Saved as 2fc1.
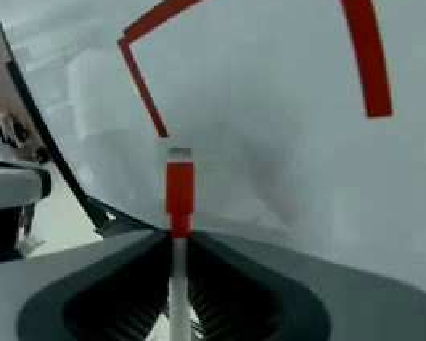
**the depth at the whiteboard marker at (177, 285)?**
Approx. 11.7cm

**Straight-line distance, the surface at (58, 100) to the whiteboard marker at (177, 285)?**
Approx. 29.3cm

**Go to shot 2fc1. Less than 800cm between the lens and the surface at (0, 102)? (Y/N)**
Y

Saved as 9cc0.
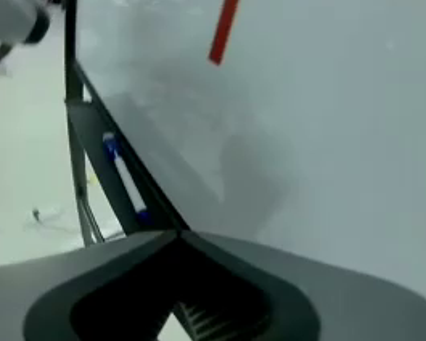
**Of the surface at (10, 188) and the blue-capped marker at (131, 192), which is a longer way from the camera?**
The surface at (10, 188)

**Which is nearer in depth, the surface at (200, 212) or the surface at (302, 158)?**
The surface at (302, 158)

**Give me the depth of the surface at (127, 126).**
Approx. 24.6cm

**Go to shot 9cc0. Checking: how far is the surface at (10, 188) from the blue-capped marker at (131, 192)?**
Approx. 115.6cm

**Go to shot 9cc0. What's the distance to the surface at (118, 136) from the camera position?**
Approx. 26.3cm

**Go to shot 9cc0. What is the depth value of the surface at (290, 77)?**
Approx. 9.9cm

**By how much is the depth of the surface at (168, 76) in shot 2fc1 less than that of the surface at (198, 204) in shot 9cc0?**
4.2cm

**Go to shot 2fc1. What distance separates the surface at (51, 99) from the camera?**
Approx. 29.7cm

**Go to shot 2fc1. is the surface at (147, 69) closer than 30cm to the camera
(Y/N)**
Y

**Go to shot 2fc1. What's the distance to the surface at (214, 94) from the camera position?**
Approx. 12.9cm

